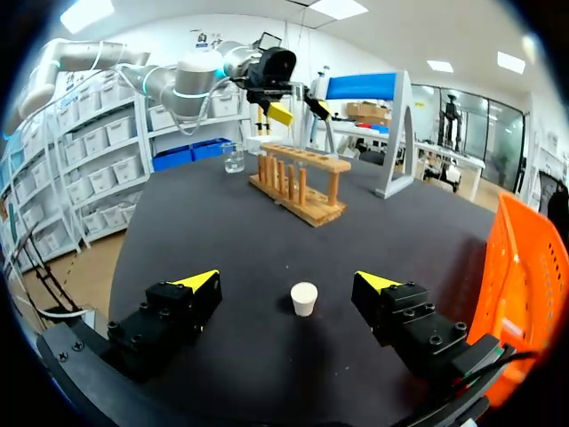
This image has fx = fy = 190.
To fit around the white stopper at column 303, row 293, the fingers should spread 1.8 cm.
